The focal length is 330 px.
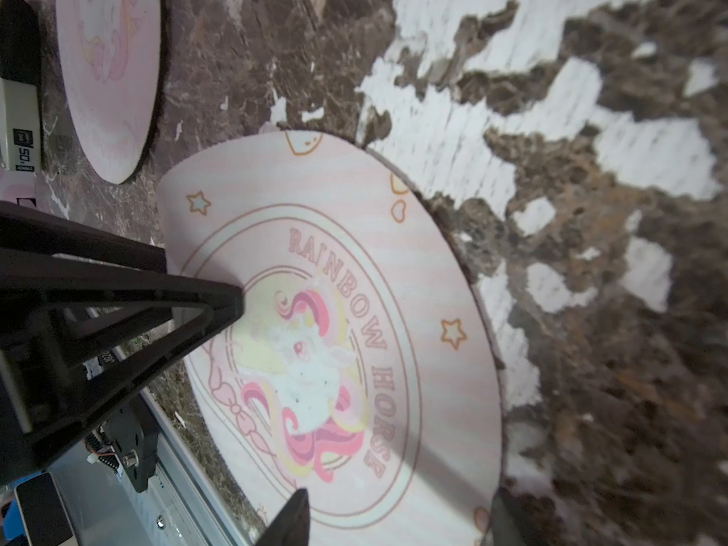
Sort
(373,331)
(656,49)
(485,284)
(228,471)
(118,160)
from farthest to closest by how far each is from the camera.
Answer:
(118,160)
(228,471)
(373,331)
(485,284)
(656,49)

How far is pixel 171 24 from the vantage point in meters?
0.182

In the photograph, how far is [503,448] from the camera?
90 millimetres

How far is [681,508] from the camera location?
6.5 cm

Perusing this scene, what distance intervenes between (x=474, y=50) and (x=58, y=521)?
0.747 meters

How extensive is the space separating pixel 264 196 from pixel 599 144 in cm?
11.8

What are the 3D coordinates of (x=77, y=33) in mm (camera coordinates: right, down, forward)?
(-200, -157, 263)

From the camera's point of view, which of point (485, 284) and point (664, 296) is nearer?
point (664, 296)

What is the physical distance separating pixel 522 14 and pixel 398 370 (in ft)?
0.318

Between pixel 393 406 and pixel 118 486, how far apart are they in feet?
1.215

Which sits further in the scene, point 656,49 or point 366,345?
point 366,345

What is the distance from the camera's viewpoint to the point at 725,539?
0.060 m

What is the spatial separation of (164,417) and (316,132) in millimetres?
233

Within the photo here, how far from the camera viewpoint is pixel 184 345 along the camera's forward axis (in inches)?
5.75

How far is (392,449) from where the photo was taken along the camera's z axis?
115 mm

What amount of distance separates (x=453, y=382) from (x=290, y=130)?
10.3 cm

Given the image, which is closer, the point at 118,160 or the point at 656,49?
the point at 656,49

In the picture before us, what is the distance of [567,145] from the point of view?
73 mm

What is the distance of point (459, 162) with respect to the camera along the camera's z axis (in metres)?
0.090

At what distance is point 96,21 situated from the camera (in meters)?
0.236

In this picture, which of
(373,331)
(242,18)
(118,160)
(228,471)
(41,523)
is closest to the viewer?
(373,331)

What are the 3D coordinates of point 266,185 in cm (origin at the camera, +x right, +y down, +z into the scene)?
(-3.9, -3.3, 14.2)

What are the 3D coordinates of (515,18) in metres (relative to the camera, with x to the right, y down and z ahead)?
(0.037, -0.057, 0.077)
